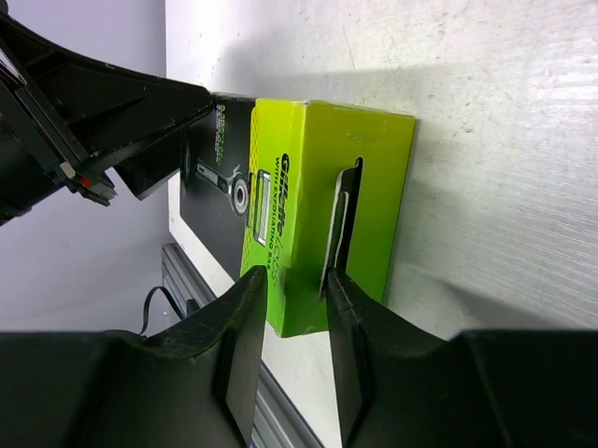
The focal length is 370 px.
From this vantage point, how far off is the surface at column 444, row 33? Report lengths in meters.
around 0.140 m
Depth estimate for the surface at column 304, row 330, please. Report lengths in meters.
around 0.160 m
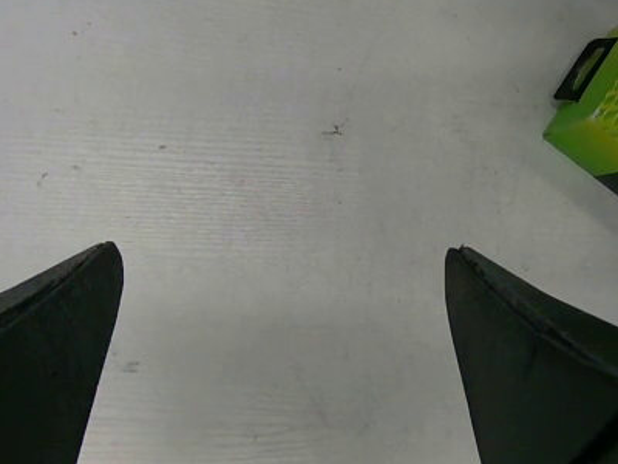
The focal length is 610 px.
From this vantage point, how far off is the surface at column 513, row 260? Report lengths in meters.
around 0.393 m
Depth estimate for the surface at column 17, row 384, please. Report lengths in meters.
around 0.098 m
